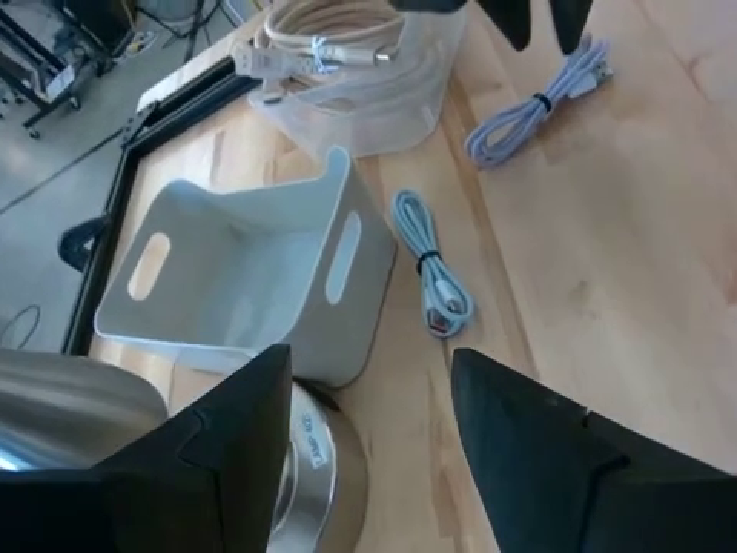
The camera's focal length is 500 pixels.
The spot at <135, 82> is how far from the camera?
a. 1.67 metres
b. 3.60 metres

b

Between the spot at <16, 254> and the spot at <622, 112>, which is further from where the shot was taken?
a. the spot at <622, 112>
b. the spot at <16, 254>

b

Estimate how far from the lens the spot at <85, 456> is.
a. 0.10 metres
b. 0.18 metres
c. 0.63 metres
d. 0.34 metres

b

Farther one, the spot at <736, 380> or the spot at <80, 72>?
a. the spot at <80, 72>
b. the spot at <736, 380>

a

